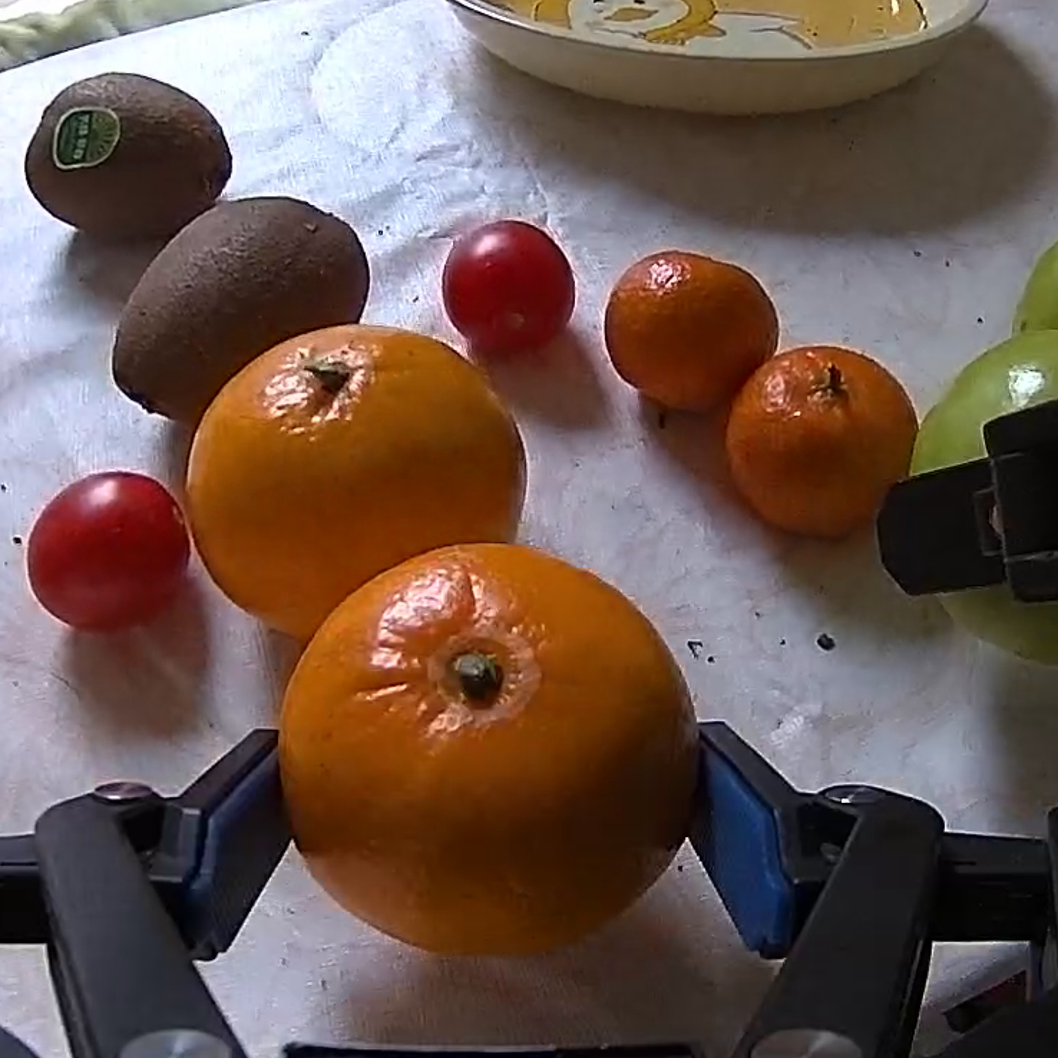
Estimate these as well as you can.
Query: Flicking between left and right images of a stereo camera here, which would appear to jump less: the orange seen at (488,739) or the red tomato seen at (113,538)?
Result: the red tomato
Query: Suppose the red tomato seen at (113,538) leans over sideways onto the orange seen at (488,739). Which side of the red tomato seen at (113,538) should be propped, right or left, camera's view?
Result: right
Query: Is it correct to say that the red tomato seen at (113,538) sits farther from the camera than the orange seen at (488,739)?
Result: yes
